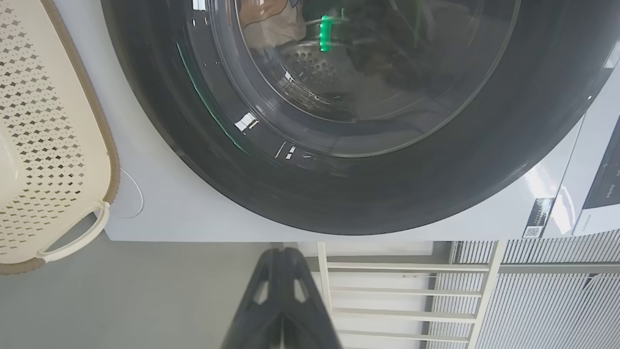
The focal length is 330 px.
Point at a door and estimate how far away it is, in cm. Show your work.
Position in the image: (161, 95)
Opposite edges: (136, 96), (594, 96)
Apparent size = 594 - 136 = 458 px
Physical size: about 43.6 cm
Distance from the camera = focal length * physical size / apparent size = 330 * 43.6 / 458 = 31.4 cm
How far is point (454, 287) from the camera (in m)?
1.592
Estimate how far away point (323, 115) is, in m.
0.399
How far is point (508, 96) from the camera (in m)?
0.308
